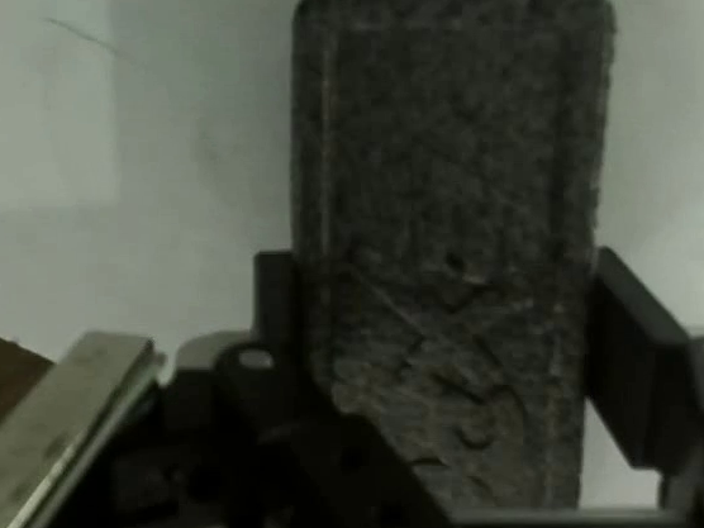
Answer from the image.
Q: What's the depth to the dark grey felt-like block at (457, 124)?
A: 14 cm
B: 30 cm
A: A
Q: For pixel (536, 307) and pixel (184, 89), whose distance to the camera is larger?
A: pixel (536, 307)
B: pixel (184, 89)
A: B
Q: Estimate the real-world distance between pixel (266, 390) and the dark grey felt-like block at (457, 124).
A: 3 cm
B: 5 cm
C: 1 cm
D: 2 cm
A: B
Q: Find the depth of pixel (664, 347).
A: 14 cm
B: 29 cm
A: A
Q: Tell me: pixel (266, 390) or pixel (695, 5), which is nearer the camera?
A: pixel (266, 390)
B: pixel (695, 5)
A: A
